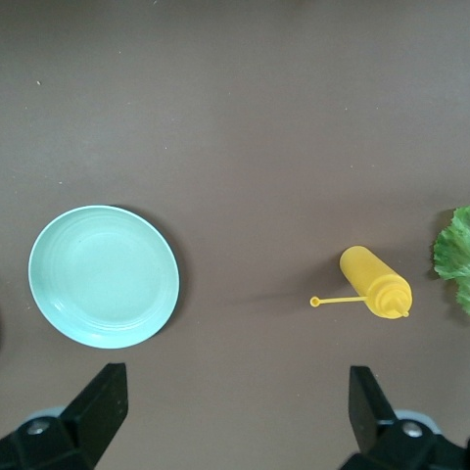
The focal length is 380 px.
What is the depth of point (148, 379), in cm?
56.0
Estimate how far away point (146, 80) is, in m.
0.475
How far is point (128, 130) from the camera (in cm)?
48.7
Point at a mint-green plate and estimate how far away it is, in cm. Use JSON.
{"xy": [104, 276], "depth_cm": 52.1}
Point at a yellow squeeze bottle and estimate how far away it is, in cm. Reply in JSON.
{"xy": [383, 289], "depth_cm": 38.4}
